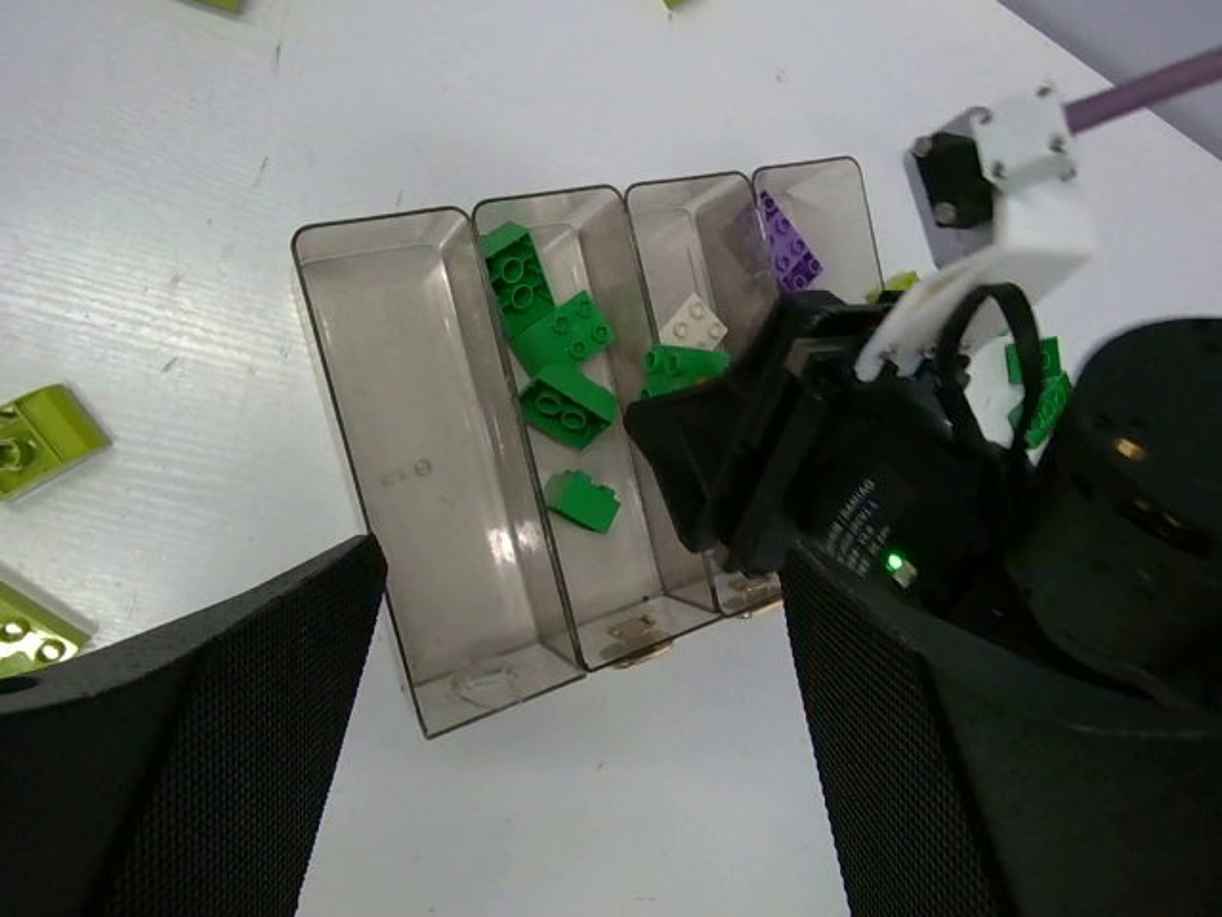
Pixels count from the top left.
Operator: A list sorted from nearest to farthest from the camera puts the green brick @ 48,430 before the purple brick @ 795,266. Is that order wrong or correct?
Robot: correct
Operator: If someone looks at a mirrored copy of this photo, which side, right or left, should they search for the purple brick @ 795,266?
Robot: left
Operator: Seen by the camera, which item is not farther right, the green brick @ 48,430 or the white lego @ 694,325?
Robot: the green brick
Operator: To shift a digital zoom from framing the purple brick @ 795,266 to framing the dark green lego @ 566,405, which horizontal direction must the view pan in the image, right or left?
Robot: left
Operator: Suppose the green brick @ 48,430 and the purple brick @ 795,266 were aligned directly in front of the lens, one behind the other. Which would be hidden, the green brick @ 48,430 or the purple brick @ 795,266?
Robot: the purple brick
